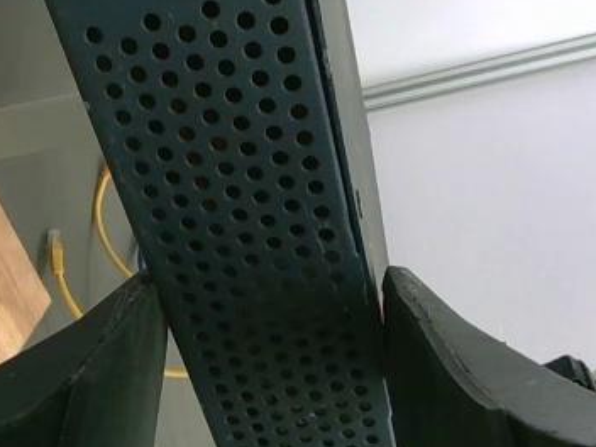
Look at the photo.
Operator: Determine the distance from the point at [549, 317] to the point at [75, 376]. Measure in centimeters.
Robot: Around 91.0 centimeters.
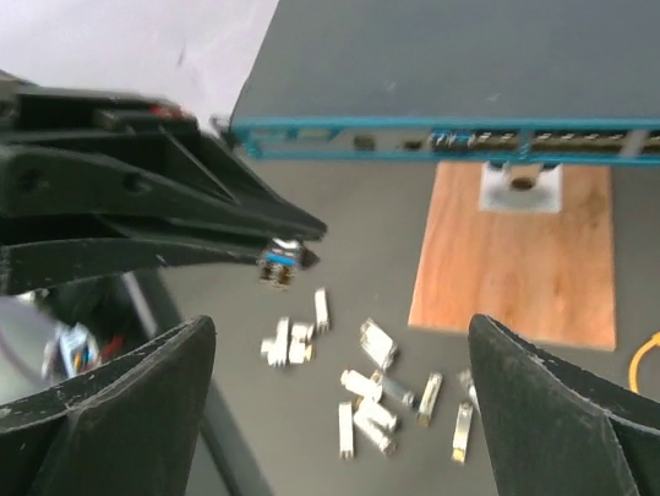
Operator: Determine the distance from the point at [643, 457] to the point at [347, 382]. Measure in centimeters.
Robot: Around 49.7 centimeters.
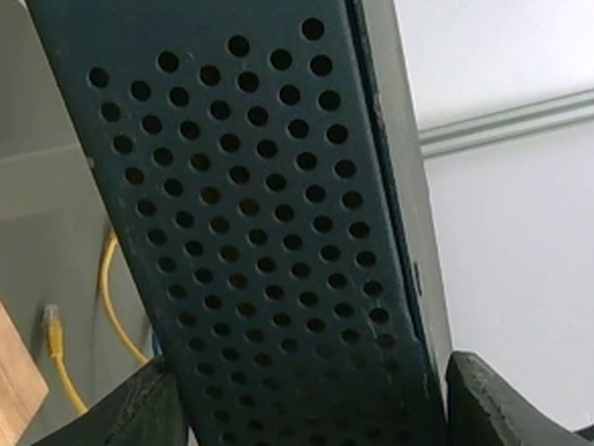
Operator: Determine the distance from the point at [321, 349] to the point at [442, 365]. Measure in centimeters.
Robot: Around 2.7 centimeters.
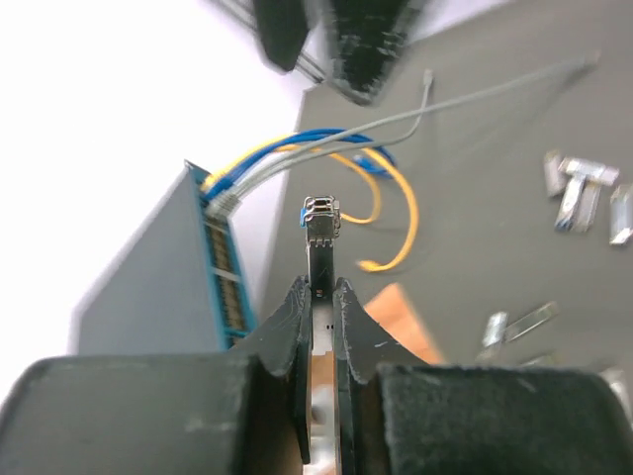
Operator: Determine the distance from the point at [261, 174] to the point at [229, 34]. Measure in centimeters.
Robot: Around 49.9 centimeters.
